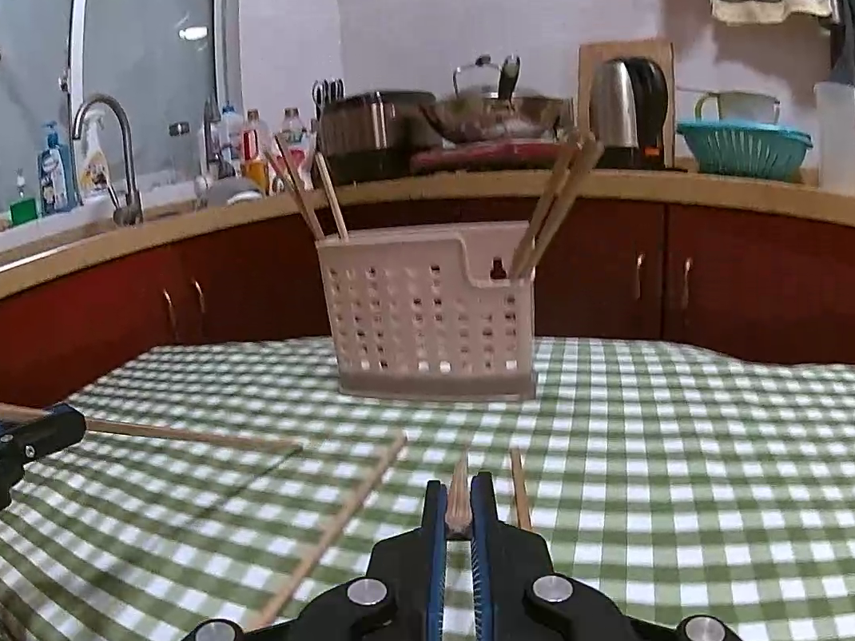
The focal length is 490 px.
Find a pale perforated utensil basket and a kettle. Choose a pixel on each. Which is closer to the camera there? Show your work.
Pale perforated utensil basket: at (422, 320), depth ≈ 40.6 cm
Kettle: at (631, 89), depth ≈ 74.0 cm
Depths: 40.6 < 74.0
Closer: pale perforated utensil basket
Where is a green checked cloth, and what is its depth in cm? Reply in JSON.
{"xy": [809, 507], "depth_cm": 24.3}
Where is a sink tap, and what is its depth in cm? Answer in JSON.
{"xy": [125, 216], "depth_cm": 98.8}
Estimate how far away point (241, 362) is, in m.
0.565
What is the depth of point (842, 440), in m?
0.301
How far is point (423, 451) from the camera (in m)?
0.355
